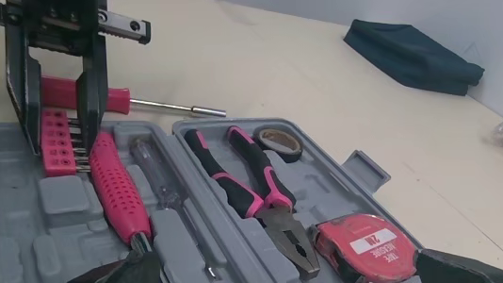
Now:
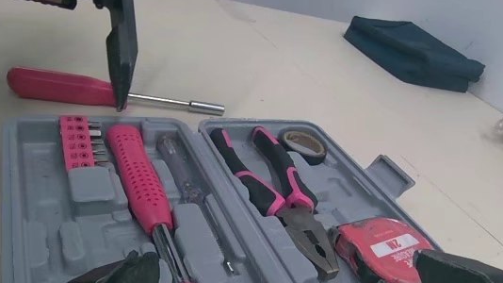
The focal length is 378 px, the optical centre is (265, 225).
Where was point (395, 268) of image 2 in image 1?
[374, 264]
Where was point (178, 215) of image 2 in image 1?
[156, 222]
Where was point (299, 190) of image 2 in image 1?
[276, 189]
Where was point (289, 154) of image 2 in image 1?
[265, 153]
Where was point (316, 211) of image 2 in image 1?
[294, 210]
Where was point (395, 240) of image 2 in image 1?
[373, 235]
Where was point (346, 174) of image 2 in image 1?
[322, 170]
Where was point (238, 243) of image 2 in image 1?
[219, 248]
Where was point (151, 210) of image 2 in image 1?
[128, 219]
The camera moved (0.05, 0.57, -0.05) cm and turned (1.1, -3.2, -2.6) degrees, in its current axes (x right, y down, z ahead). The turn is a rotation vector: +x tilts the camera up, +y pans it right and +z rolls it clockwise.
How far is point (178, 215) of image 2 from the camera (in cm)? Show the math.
In image 1: (156, 222)
Lens distortion: small
Corrected for the turn = (156, 222) rotated by (-1.1, 3.2, 2.6) degrees = (179, 225)
Parallax in y = 225 - 215 = 10 px
Pixels from centre = 225 - 225 = 0 px
Depth = (focal length × move down - pixels from centre × move ahead) / parallax = (378 × 0.57 - 0 × (-0.05)) / 10 = (215.46 - 0) / 10 = 215.46 / 10 = 21.5 cm
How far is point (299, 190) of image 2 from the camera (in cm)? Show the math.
In image 1: (276, 189)
Lens distortion: small
Corrected for the turn = (276, 189) rotated by (-1.1, 3.2, 2.6) degrees = (299, 197)
Parallax in y = 197 - 190 = 7 px, too small to triangulate
Depth ≈ 26.1 cm
